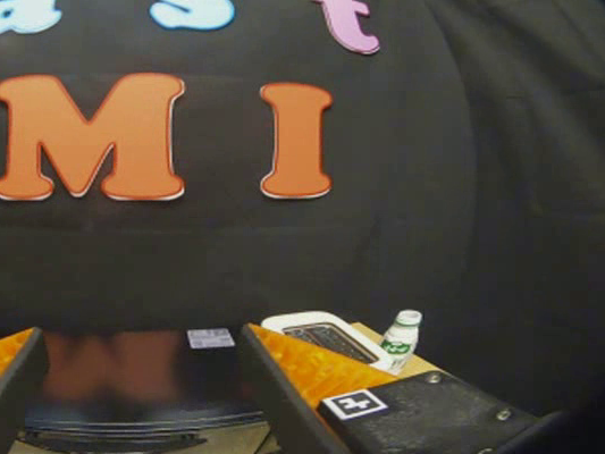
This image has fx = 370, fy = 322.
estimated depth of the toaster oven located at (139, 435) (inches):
9.8
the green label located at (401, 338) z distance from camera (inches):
21.8
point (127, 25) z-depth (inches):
22.7
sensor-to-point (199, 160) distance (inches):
26.7
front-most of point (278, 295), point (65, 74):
point (65, 74)
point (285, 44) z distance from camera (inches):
28.6
